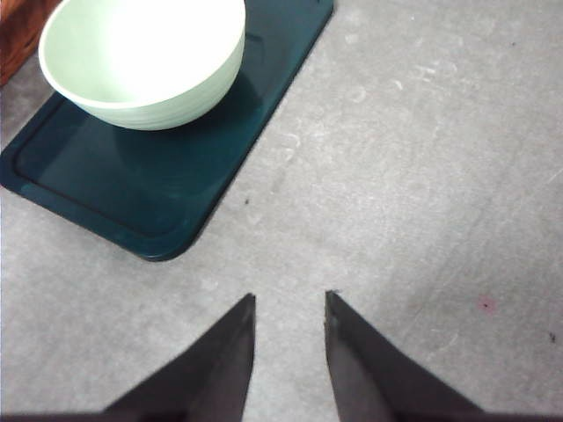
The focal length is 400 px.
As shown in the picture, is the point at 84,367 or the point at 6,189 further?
the point at 6,189

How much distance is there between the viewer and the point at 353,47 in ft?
1.04

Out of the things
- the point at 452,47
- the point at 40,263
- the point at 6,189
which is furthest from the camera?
the point at 452,47

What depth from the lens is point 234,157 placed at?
27.6 cm

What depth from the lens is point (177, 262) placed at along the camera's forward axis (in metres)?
0.25

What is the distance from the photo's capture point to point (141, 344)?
0.766 ft

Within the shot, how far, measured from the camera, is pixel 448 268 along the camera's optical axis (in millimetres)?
239

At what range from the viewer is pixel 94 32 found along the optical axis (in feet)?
0.93

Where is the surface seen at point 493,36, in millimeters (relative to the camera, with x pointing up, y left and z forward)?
(135, -158, 310)

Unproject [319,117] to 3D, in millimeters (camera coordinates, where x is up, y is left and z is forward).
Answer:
(68, -22, 291)

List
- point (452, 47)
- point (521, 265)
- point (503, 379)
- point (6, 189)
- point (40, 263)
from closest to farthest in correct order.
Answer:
1. point (503, 379)
2. point (521, 265)
3. point (40, 263)
4. point (6, 189)
5. point (452, 47)

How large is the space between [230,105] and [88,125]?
0.350 ft

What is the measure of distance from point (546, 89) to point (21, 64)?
410 millimetres

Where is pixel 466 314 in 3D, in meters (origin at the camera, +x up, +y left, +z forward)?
(-0.059, -0.101, 0.228)

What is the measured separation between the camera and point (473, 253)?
24.2cm

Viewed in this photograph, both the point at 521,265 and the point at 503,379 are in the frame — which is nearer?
the point at 503,379

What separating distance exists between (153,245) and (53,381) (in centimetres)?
9.3

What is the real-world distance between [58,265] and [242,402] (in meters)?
0.21

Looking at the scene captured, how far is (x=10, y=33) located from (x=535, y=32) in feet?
1.32

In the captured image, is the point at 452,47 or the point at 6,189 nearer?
the point at 6,189

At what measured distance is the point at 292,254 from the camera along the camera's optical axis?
25.0cm

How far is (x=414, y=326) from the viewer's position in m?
0.23

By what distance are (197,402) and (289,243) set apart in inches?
7.27
